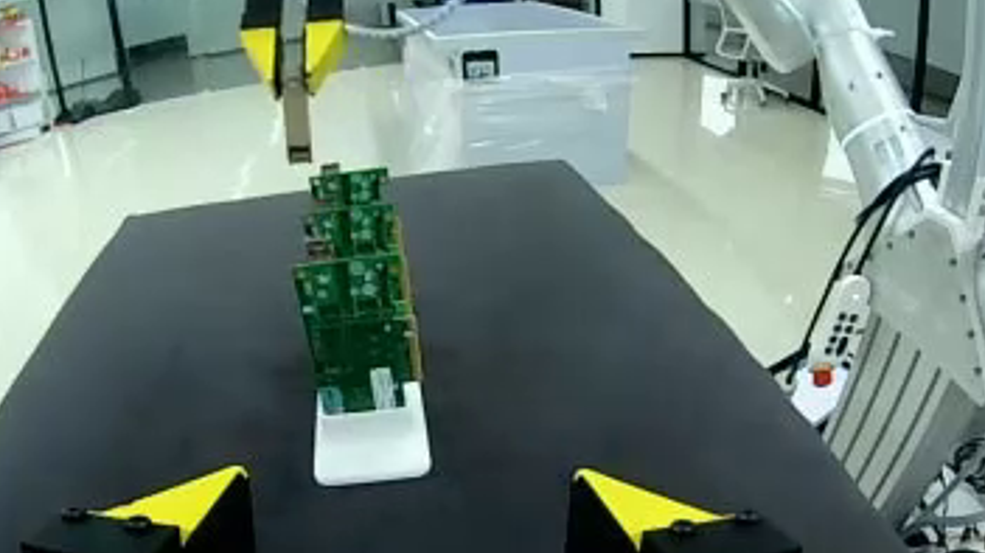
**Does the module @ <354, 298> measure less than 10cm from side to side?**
yes

